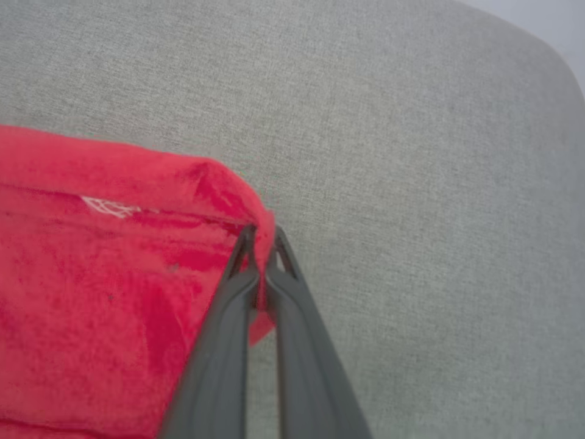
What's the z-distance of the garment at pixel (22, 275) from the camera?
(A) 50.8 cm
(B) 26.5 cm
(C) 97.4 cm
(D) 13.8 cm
(D)
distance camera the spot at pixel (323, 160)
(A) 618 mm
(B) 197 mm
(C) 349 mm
(B)
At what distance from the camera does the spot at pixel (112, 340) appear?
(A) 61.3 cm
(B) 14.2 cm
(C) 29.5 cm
(B)
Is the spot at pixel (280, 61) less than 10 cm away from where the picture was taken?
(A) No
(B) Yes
(A)
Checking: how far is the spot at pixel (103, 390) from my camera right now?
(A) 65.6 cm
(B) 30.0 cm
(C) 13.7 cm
(C)
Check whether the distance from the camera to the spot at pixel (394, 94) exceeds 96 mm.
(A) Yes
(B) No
(A)
